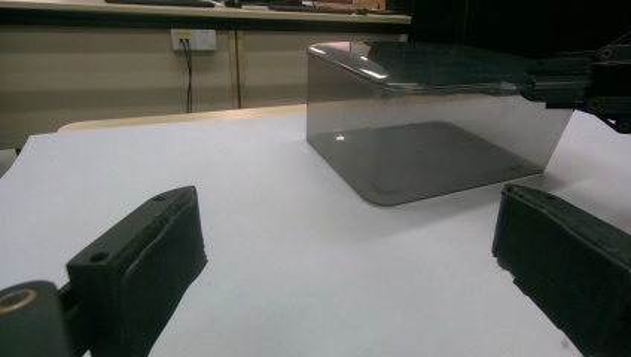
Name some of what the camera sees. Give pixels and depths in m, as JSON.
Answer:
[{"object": "box", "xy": [432, 140], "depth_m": 0.251}]

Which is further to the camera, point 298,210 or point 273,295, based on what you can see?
point 298,210

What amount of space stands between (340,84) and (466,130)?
0.111m

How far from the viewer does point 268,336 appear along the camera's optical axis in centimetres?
16.4

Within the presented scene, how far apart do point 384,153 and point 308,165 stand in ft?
0.327

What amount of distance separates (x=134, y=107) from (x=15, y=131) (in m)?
0.403

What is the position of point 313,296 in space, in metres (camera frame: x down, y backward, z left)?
(0.069, -0.188, 0.002)

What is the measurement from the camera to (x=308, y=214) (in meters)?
0.256

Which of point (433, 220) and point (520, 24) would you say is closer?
point (433, 220)

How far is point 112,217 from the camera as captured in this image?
239 millimetres

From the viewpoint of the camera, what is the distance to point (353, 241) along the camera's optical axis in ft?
0.758

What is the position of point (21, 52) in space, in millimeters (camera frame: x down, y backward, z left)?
(-426, -1084, 994)

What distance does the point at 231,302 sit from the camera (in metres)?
0.181

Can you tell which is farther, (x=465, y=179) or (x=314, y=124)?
(x=314, y=124)

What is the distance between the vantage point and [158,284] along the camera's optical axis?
0.069 metres

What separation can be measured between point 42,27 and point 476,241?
56.89 inches

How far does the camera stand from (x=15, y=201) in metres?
0.249

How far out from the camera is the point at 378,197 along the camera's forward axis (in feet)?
0.869
